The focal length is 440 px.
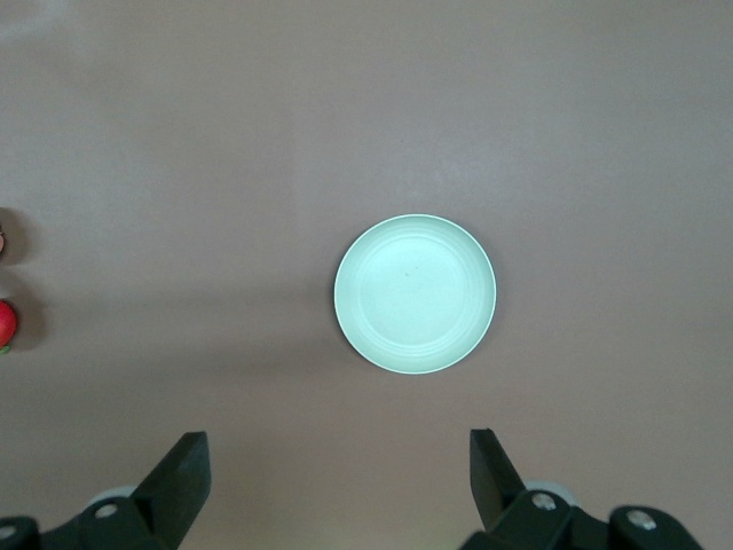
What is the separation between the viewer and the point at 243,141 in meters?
0.609

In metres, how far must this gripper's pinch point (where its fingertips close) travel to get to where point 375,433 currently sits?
0.526

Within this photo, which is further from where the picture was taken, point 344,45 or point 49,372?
point 49,372

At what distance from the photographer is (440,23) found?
588mm

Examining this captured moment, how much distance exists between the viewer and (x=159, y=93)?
601 millimetres

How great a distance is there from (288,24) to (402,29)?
0.504 ft

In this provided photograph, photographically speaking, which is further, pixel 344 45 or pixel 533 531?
pixel 344 45

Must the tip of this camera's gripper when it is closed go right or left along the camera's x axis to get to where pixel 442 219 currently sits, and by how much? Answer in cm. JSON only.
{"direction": "right", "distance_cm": 11.0}

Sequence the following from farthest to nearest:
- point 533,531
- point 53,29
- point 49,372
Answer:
point 49,372, point 53,29, point 533,531

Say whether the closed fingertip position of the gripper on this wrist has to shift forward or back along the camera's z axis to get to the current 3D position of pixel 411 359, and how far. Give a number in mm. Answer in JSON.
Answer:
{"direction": "forward", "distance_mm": 471}

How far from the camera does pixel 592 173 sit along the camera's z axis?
611 mm

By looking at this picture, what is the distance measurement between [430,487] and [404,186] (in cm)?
45.1

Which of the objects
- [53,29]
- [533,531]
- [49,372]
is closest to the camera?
[533,531]

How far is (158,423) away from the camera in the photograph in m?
0.659

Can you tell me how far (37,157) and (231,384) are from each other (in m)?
0.419

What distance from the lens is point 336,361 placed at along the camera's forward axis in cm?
64.7

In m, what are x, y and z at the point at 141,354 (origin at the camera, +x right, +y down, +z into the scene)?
(-0.334, 0.114, 0.647)

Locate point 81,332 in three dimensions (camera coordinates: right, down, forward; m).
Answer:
(-0.420, 0.082, 0.643)

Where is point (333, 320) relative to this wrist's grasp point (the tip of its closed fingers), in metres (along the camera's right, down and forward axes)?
(-0.040, 0.003, 0.475)

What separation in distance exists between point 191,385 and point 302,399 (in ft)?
0.543

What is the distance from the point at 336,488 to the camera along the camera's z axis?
0.671 meters

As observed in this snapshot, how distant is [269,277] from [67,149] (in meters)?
0.332

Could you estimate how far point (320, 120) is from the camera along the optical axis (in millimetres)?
605

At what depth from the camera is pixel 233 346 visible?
645 millimetres

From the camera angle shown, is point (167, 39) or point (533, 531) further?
point (167, 39)

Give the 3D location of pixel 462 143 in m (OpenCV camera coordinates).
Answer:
(0.127, -0.183, 0.608)

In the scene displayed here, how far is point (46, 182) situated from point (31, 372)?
0.920 ft
